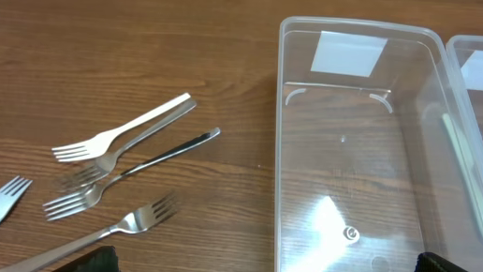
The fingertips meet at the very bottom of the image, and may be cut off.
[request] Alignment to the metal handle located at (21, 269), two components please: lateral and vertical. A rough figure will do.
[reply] 234 mm to the left, then 152 mm down.
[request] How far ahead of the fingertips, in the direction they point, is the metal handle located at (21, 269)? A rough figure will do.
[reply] About 138 mm.
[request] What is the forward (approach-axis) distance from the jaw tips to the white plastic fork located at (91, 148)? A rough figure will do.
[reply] About 244 mm.
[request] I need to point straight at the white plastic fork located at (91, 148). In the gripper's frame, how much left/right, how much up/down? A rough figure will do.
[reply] 203 mm to the left, then 75 mm down.
